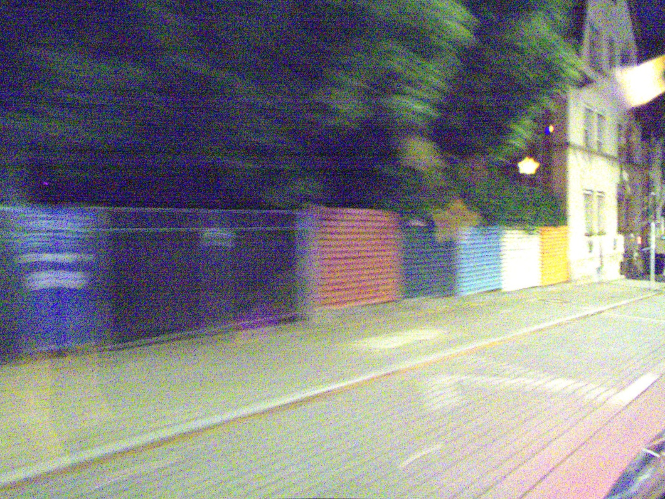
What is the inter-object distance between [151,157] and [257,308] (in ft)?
10.5

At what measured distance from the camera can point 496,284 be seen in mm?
11181

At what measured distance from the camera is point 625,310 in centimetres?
963

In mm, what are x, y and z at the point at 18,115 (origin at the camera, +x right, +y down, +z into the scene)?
(-3727, -1528, 4802)

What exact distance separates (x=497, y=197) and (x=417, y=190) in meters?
3.19

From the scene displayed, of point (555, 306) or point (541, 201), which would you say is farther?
point (541, 201)

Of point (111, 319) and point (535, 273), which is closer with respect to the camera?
point (111, 319)

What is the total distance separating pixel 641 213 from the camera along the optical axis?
19.7 meters

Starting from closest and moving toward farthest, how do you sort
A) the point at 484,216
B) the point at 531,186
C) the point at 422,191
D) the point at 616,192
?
the point at 422,191, the point at 484,216, the point at 531,186, the point at 616,192

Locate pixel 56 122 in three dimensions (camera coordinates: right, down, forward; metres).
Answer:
(-3.23, -1.43, 4.74)

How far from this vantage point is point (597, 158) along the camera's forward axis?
15.7 meters

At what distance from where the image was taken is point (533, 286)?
490 inches

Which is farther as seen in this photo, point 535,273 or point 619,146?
point 619,146

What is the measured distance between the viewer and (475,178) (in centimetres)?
1124

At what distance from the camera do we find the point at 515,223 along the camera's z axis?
1151 cm

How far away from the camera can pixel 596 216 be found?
52.1 feet

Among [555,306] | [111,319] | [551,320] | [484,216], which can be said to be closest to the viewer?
[111,319]

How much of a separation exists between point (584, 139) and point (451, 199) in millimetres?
8389

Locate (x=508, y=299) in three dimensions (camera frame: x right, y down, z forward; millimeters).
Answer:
(4517, 1226, 10742)

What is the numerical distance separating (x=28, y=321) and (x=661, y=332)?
953 centimetres

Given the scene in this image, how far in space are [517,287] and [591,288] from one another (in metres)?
3.46

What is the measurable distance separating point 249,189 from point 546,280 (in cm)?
1036

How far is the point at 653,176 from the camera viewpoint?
22.1 meters
